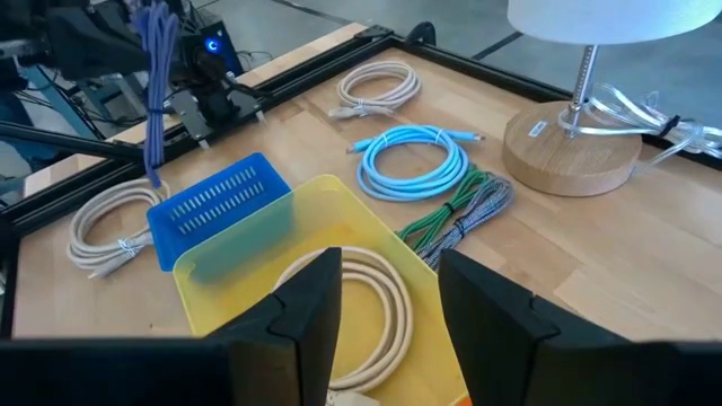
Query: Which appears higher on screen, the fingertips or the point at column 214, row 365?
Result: the fingertips
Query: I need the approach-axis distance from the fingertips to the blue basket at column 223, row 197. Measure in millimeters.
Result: 354mm
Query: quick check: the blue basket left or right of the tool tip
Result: left
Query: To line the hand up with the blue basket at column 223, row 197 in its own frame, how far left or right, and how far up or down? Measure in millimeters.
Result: 190mm to the left, then 107mm down
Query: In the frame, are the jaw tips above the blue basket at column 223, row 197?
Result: no
